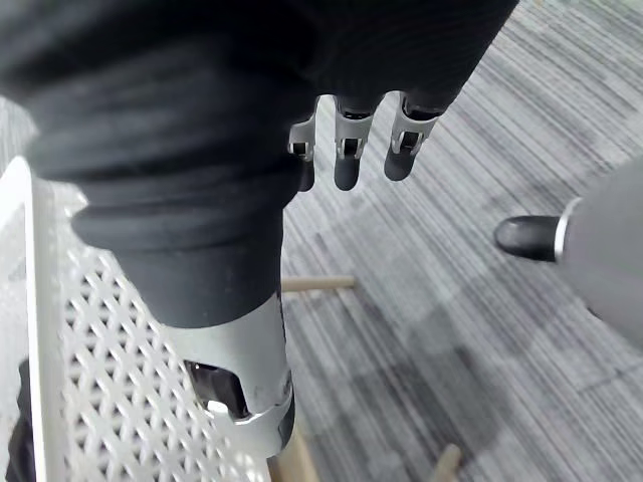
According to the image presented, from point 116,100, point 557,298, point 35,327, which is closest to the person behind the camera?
point 116,100

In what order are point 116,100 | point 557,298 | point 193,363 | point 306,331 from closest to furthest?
point 116,100 → point 193,363 → point 557,298 → point 306,331

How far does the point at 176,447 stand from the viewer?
0.173m

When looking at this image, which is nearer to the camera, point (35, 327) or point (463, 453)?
point (35, 327)

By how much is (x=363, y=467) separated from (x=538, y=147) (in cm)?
66.6

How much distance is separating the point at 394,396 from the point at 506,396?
0.607 ft

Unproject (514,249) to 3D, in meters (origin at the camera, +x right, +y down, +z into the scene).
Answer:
(0.340, -0.001, 0.507)

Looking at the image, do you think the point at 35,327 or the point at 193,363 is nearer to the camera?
the point at 193,363

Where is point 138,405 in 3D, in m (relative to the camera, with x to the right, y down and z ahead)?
(-0.096, 0.086, 0.168)

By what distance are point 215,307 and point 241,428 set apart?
0.035 m

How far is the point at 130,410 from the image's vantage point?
0.164m

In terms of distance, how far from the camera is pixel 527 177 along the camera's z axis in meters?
0.512

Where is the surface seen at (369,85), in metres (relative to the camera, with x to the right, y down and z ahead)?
(0.013, -0.038, 0.070)

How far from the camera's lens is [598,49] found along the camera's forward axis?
49.1 cm

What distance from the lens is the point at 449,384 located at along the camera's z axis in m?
0.528

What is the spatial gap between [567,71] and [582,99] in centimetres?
5.9

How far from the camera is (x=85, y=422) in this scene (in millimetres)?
146

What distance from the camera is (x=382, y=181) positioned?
633mm

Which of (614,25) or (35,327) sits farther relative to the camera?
(614,25)

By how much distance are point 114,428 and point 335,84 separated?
18.7 cm

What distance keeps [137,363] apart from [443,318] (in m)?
0.505

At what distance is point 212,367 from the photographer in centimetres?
6.4

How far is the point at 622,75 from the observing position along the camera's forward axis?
47.1 cm
